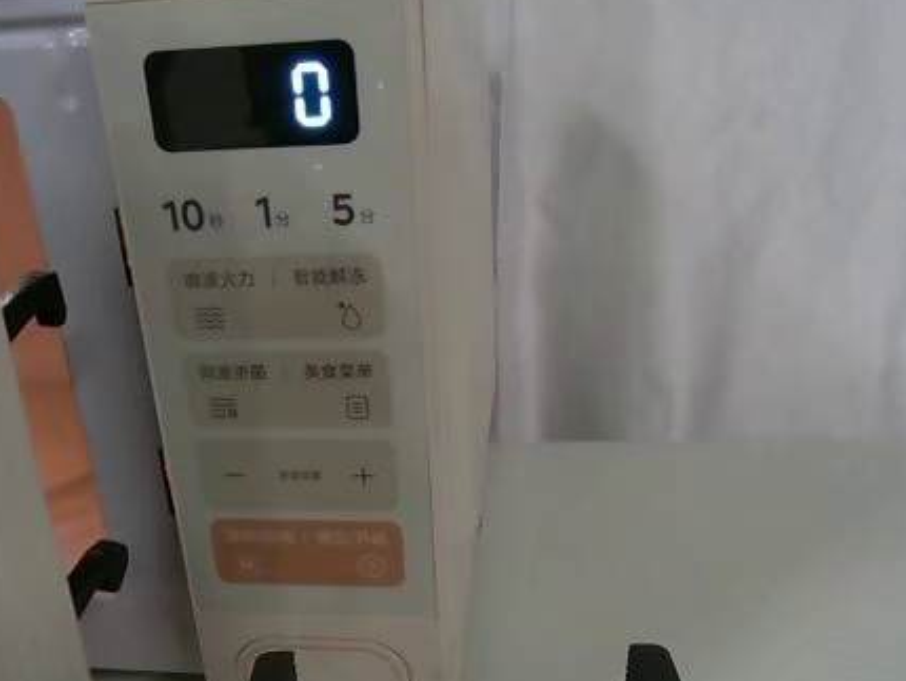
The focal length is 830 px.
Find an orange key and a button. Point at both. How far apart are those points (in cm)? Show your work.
Orange key: at (308, 553), depth ≈ 25.2 cm
Button: at (323, 679), depth ≈ 27.1 cm
Offset across the image ≈ 4.5 cm
Depth offset = 27.1 - 25.2 = 1.9 cm
Total distance = sqrt(offset across the image^2 + depth offset^2) = sqrt(4.5^2 + 1.9^2) = 4.9 cm
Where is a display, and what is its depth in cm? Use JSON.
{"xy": [249, 93], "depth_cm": 20.3}
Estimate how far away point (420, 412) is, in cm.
23.2
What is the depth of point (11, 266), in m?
0.23
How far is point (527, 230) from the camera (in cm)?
55.6
